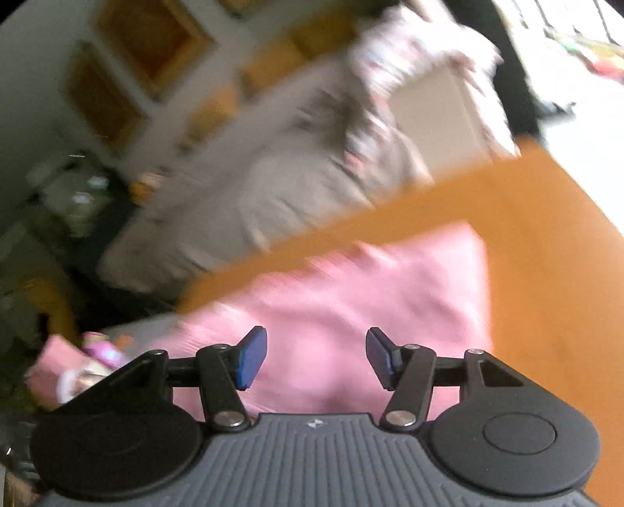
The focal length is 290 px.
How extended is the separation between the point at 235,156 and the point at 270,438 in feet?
5.942

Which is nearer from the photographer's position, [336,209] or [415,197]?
[415,197]

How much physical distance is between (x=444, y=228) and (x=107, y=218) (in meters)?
2.807

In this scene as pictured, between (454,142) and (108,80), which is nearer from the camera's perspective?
(454,142)

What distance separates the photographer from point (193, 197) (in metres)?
1.962

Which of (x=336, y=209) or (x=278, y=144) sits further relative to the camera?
(x=278, y=144)

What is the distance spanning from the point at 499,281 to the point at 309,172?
32.19 inches

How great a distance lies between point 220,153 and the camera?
1.691m

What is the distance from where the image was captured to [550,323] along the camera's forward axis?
0.449 ft

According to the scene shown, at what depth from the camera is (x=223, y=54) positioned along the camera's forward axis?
1378 mm

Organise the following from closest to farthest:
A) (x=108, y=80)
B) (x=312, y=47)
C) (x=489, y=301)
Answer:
(x=489, y=301)
(x=312, y=47)
(x=108, y=80)

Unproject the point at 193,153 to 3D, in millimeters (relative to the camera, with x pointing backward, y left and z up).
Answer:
(-1883, 894, 820)

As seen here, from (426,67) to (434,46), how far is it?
63 mm

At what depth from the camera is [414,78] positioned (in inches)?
22.88

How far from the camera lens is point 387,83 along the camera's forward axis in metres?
0.586

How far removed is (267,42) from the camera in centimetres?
128.8

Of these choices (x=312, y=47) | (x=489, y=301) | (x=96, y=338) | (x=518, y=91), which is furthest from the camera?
(x=312, y=47)

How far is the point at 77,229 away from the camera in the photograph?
2.149 meters

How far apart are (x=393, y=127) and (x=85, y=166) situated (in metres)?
3.181

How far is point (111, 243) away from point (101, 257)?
17.3 centimetres

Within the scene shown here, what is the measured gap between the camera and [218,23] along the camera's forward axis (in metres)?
1.220

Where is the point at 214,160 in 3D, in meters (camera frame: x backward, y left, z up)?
(-1.735, 0.661, 0.687)

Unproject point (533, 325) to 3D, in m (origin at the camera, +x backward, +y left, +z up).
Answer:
(-0.144, -0.139, -0.038)
